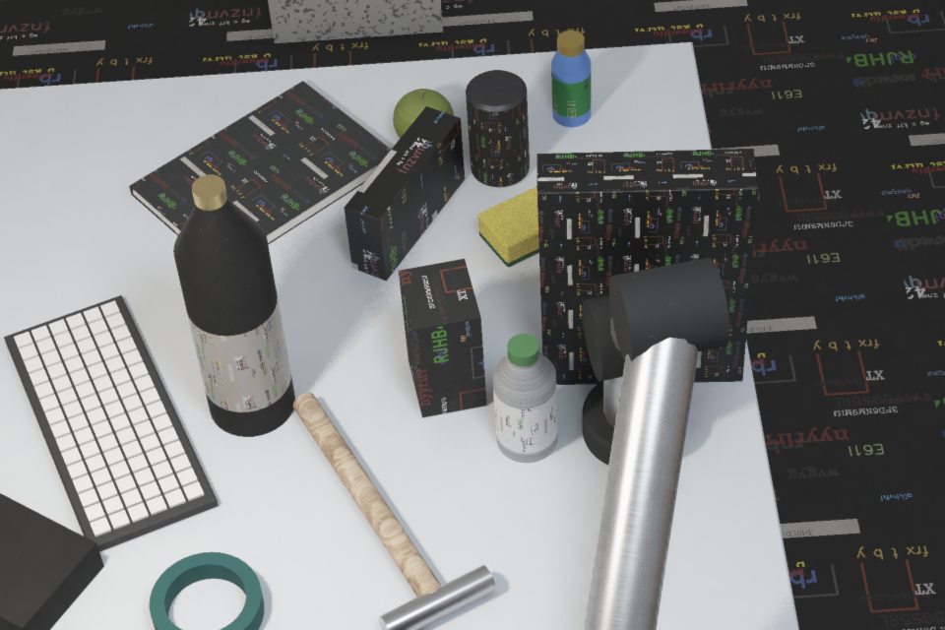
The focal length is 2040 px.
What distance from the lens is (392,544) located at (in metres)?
1.920

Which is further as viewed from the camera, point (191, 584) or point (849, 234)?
point (849, 234)

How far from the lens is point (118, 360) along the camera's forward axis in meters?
2.097

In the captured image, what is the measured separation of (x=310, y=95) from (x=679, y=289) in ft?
2.553

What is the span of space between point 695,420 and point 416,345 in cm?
29.4

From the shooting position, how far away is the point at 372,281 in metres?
2.177

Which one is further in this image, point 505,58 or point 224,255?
point 505,58

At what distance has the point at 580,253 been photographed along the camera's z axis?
1922 millimetres

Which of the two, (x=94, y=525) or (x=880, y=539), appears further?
(x=880, y=539)

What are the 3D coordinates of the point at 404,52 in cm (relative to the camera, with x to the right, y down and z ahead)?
(-11.7, -45.0, 348.9)

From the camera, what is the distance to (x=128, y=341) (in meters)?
2.114

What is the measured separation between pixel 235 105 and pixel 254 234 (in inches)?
20.59

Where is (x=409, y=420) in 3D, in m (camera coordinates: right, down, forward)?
(-0.064, 0.106, 2.048)

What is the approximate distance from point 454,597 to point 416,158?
51.4 cm

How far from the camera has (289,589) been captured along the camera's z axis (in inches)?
75.59

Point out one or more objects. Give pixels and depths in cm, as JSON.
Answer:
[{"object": "bottle", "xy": [525, 402], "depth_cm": 193.4}]

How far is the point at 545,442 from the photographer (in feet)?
6.531

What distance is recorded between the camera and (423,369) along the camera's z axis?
1993mm
